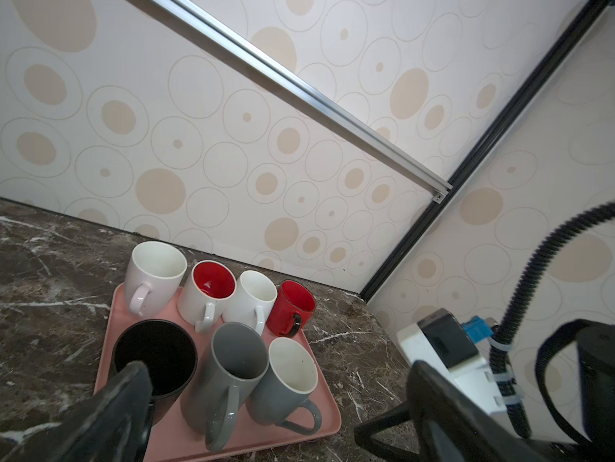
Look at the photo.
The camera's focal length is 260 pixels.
[request] Judged from the camera's view, is the sentence 'the grey mug at pixel (234,361) is not on the gripper's right' true or false?
[reply] True.
[request] Someone sees this photo reflected in a mirror. Which half, left or right, should they look at to find the part of the pink tray at pixel (180,445)?
[reply] Right.
[request] After a horizontal flip (left swapped with right), which half of the image would the black mug at pixel (154,342) be in, left or right?
[reply] Right.
